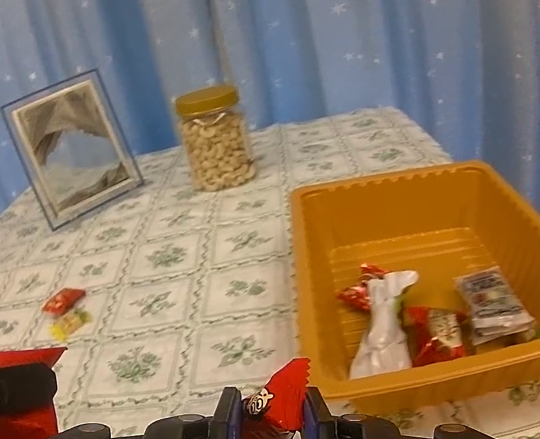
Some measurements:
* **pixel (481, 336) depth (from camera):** 12 in.
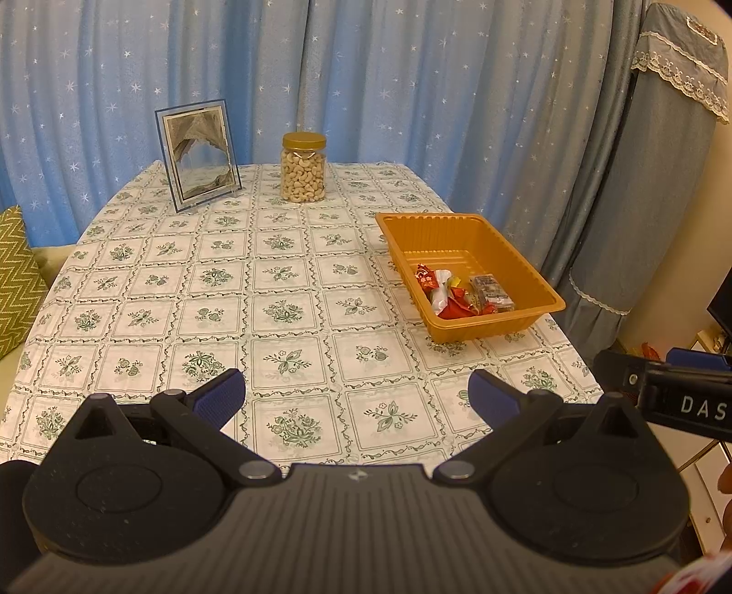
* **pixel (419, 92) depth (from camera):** 36 in.
